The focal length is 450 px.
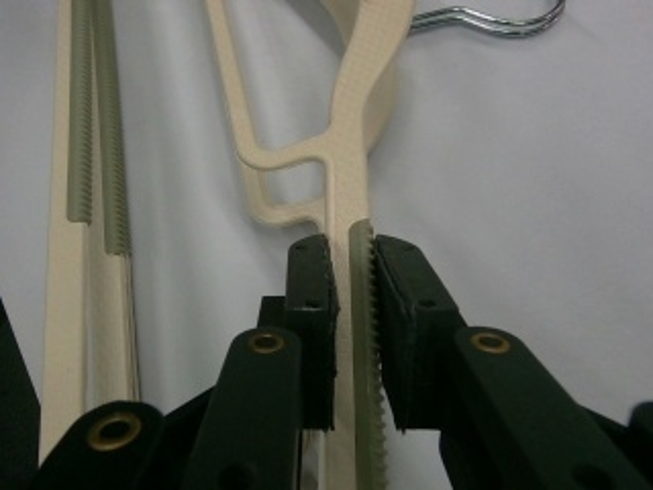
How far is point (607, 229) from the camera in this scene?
0.509ft

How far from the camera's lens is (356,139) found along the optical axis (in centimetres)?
10.3

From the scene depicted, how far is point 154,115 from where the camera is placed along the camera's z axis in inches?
7.06

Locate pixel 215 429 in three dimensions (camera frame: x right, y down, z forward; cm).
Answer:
(-1.3, 2.1, 5.1)

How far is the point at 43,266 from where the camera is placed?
0.511 feet

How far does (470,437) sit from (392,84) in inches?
5.80

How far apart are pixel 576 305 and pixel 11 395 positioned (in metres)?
0.247

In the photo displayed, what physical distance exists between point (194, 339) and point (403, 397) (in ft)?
0.290

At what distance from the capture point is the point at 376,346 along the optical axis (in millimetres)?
86

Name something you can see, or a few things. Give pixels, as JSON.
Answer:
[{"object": "hanger", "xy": [354, 123]}]

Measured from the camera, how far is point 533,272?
150 mm

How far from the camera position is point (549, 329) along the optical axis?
0.142 meters

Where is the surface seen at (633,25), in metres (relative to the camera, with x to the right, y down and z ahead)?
(0.129, -0.092, 0.190)

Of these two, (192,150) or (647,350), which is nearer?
(647,350)

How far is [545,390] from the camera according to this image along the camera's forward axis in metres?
0.058

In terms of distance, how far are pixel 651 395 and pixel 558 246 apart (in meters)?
0.051

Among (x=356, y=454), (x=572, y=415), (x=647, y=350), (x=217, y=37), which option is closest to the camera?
(x=572, y=415)

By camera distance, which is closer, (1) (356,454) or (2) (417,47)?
(1) (356,454)
